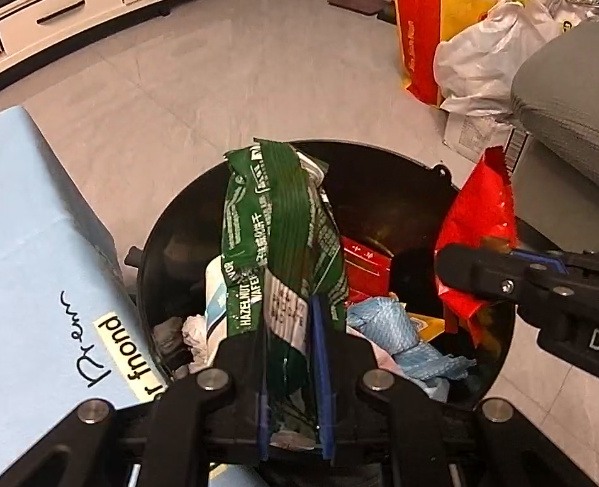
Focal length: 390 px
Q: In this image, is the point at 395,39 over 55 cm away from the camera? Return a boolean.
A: True
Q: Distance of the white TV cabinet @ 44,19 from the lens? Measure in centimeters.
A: Roughly 116.8 cm
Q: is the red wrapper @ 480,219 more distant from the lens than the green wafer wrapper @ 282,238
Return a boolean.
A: True
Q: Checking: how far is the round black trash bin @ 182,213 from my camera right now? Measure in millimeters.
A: Roughly 247 mm
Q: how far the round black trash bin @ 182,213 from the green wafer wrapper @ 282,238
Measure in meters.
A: Roughly 0.152 m
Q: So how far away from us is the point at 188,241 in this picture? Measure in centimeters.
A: Roughly 25.7 cm
